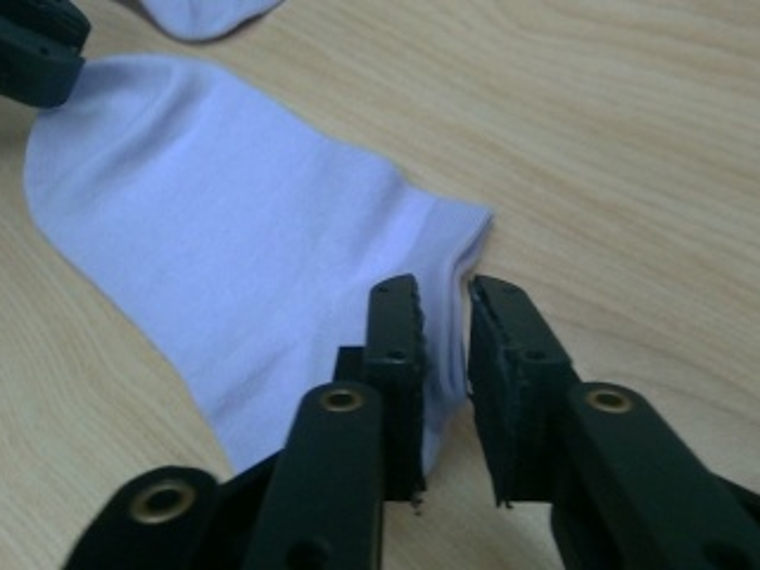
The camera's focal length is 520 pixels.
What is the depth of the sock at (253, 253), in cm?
16.1
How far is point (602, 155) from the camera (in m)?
0.153
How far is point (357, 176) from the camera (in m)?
0.155
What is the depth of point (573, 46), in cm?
17.4
